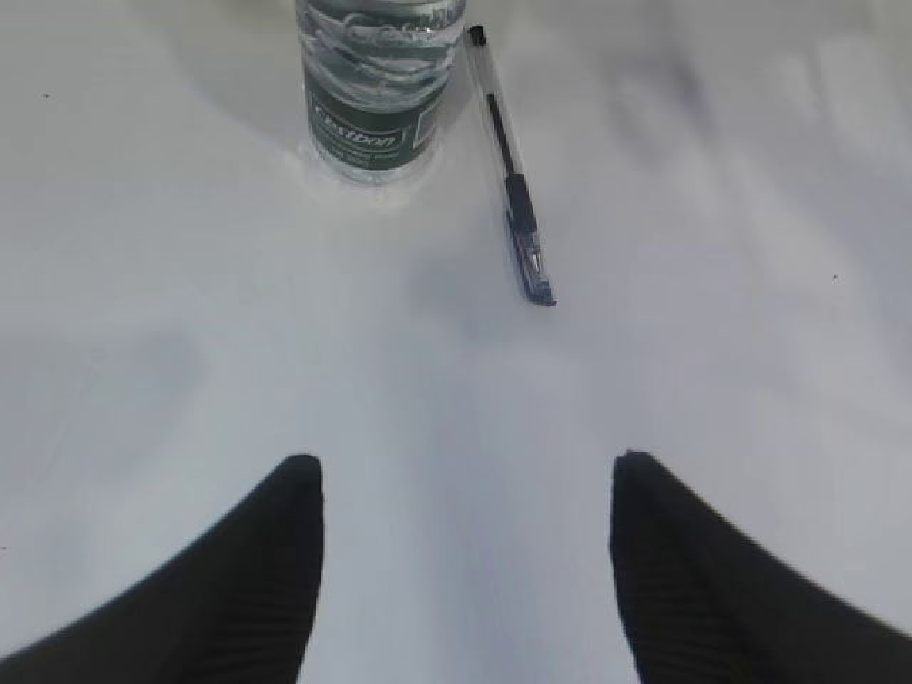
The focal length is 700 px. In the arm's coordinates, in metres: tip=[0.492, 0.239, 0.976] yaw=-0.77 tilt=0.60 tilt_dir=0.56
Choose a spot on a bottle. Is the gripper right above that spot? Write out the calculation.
Bottle: pixel (378, 56)
Spot straight below the gripper: (388, 481)
Gap right in the picture ~ -0.015 m
Gap up in the picture ~ 0.144 m
Picture right, in the arm's axes = (cos(yaw), sin(yaw)) = (cos(-0.77), sin(-0.77)) = (0.718, -0.696)
Picture up, in the arm's axes = (-sin(yaw), cos(yaw)) = (0.696, 0.718)
Move = gap right * picture right + gap up * picture up = -0.015 * (0.718, -0.696) + 0.144 * (0.696, 0.718) = (0.089, 0.114) m
Target = tip + move = (0.492, 0.239) + (0.089, 0.114) = (0.581, 0.353) m
Length of the move = sqrt(0.089**2 + 0.114**2) = 0.145 m
Lined up (within 0.02 m)? 0.145 >= 0.02, so no
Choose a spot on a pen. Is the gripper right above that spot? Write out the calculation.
Pen: pixel (520, 217)
Spot straight below the gripper: (388, 481)
Gap right in the picture ~ 0.061 m
Gap up in the picture ~ 0.127 m
Picture right, in the arm's axes = (cos(yaw), sin(yaw)) = (cos(-0.77), sin(-0.77)) = (0.718, -0.696)
Picture up, in the arm's axes = (-sin(yaw), cos(yaw)) = (0.696, 0.718)
Move = gap right * picture right + gap up * picture up = 0.061 * (0.718, -0.696) + 0.127 * (0.696, 0.718) = (0.132, 0.049) m
Target = tip + move = (0.492, 0.239) + (0.132, 0.049) = (0.624, 0.288) m
Length of the move = sqrt(0.132**2 + 0.049**2) = 0.141 m
Lined up (within 0.02 m)? 0.141 >= 0.02, so no
